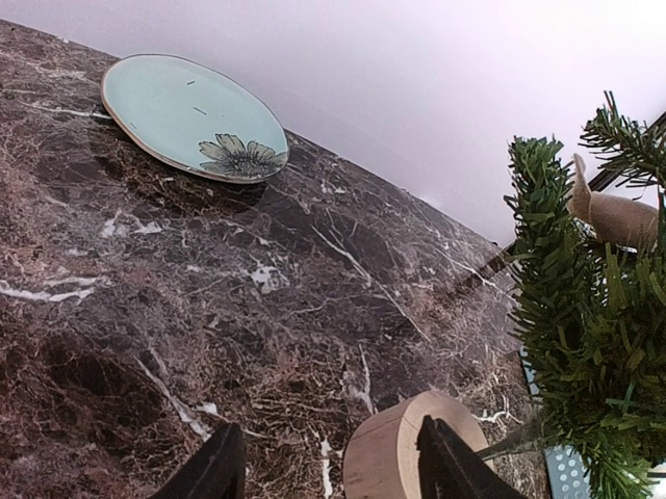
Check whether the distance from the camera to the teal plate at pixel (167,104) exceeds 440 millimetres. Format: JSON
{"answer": false}
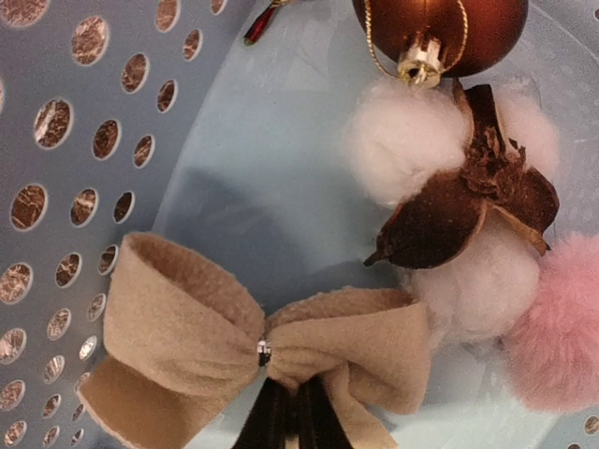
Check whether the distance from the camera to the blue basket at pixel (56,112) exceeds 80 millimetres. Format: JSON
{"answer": false}
